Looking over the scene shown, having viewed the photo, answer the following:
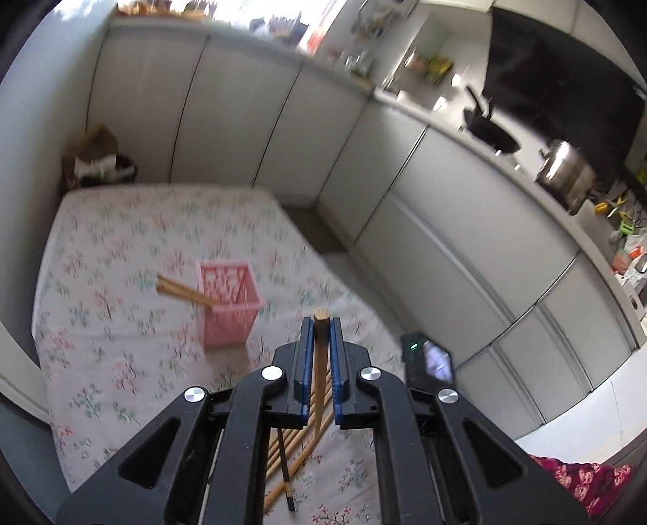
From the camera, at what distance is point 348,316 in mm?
477

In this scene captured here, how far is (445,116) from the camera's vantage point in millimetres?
1210

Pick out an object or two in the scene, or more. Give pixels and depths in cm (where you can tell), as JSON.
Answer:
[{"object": "single round wooden chopstick", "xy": [321, 363]}, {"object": "square pink plastic basket", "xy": [230, 306], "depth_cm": 26.4}, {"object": "steel pot", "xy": [566, 173]}]

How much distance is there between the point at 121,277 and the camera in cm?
30.1

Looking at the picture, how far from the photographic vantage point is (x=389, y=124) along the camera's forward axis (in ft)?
3.12

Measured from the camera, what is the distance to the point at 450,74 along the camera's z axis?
109.9 centimetres

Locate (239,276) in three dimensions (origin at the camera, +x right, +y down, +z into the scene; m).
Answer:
(-0.115, 0.015, 0.327)

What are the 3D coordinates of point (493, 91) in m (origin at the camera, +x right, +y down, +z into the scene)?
(0.923, -0.946, 0.866)

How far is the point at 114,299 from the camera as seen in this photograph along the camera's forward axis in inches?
10.72

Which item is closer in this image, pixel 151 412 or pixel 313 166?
pixel 151 412

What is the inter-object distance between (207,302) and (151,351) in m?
0.14

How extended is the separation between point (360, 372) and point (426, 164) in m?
0.96

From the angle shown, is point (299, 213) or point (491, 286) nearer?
point (491, 286)

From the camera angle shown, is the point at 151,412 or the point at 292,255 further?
the point at 292,255

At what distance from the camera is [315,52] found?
1110 millimetres

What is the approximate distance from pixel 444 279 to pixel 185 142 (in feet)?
3.62

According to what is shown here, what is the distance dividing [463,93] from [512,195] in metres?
0.99

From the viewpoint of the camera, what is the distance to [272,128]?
0.93m
